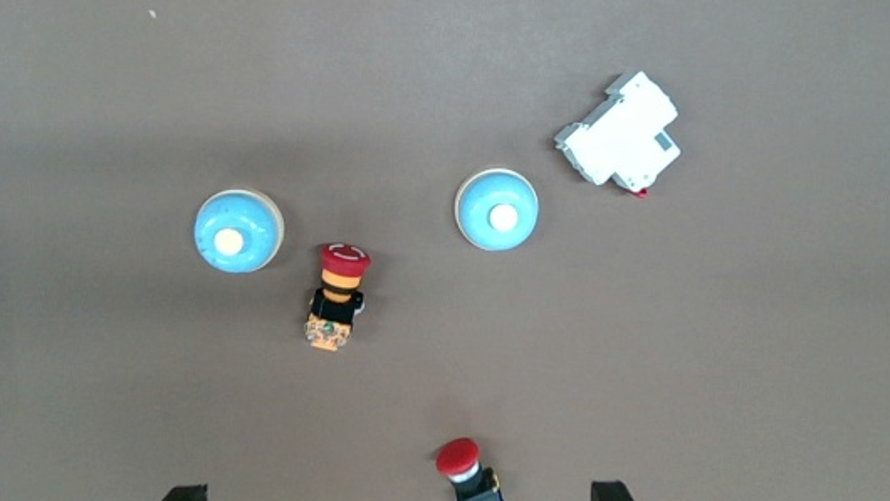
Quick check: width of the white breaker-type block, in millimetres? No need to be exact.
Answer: about 80 mm
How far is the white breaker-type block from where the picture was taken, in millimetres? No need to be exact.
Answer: about 468 mm
